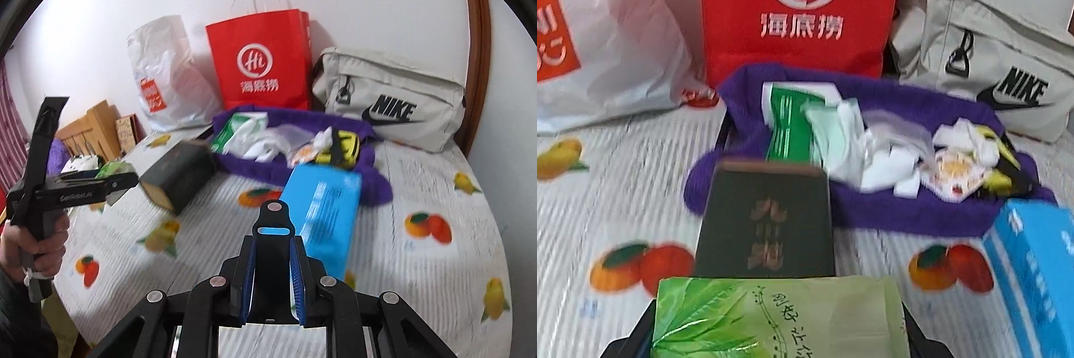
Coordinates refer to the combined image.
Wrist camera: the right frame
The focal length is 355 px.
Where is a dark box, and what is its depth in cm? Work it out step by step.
Location: (766, 229)
Edges: (703, 218), (832, 220)
Span in the image = sqrt((832 - 703)^2 + (220 - 218)^2) = 129 px
True span ≈ 7.7 cm
Distance from the camera = focal length * true span / span in the image = 355 * 7.7 / 129 = 21.2 cm
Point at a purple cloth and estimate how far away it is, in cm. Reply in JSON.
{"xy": [927, 212], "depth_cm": 26.9}
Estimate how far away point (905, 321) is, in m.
0.10
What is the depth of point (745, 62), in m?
0.40
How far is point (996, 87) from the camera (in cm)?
37.9
